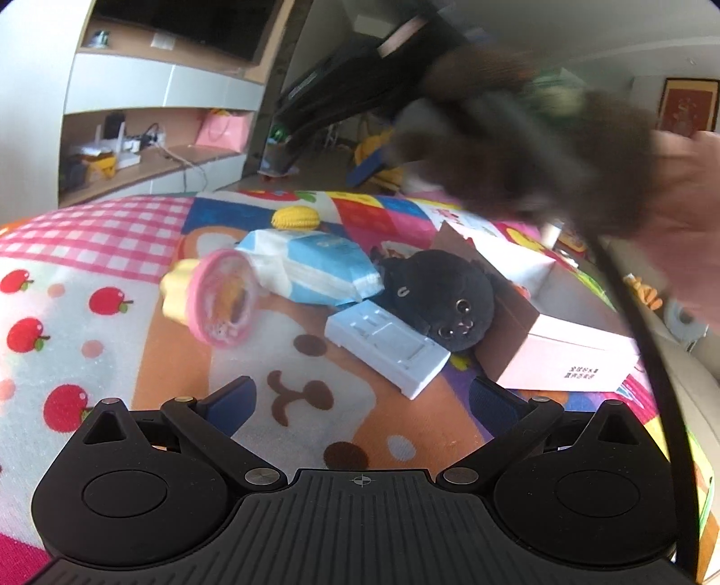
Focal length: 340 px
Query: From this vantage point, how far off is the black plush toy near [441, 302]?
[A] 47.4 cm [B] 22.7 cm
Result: B
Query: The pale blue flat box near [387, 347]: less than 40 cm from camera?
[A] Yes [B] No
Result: A
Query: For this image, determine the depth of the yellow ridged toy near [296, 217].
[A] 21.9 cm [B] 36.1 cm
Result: B
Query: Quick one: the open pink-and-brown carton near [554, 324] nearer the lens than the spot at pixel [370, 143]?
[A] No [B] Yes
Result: B
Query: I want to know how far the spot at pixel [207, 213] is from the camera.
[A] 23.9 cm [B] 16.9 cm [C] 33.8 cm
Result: C
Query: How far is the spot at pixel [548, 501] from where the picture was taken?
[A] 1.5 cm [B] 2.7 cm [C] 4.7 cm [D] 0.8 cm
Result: C
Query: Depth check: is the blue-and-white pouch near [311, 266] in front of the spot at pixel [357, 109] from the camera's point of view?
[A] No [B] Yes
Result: A
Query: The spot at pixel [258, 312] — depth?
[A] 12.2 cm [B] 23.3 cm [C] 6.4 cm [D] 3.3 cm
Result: B
